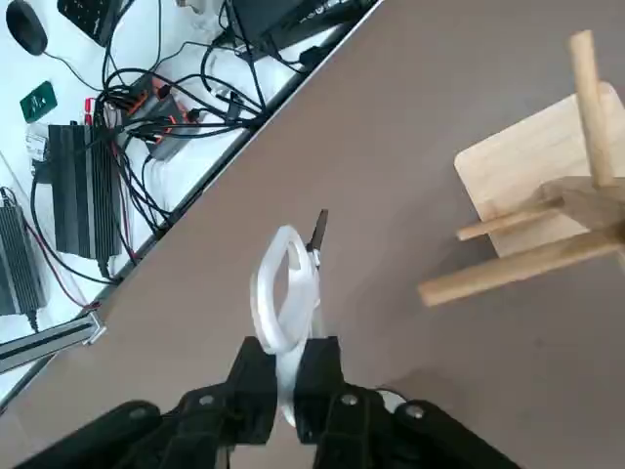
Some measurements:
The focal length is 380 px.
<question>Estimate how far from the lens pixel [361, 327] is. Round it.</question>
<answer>Depth: 53 centimetres.</answer>
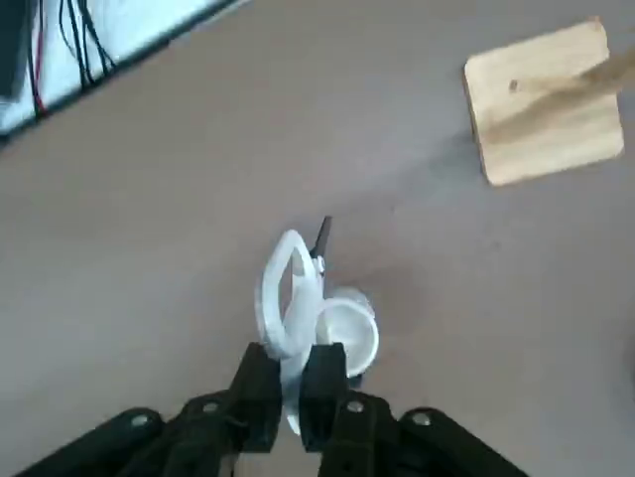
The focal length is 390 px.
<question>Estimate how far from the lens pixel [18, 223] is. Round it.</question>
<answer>Depth: 59 centimetres.</answer>
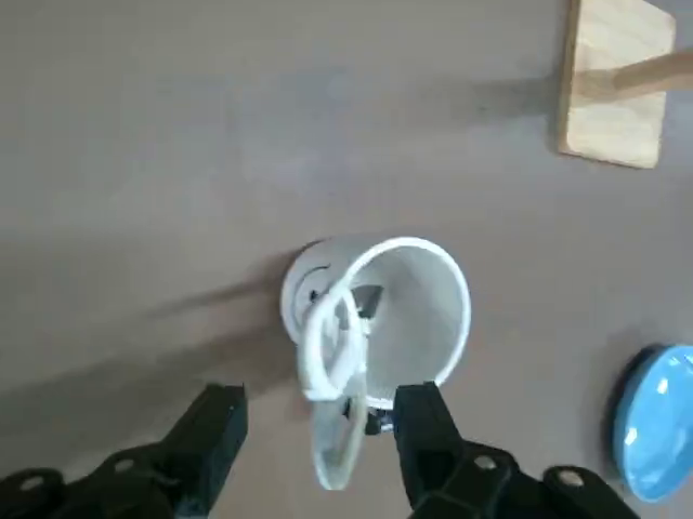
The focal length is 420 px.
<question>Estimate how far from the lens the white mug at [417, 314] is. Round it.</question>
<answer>Depth: 28 centimetres.</answer>
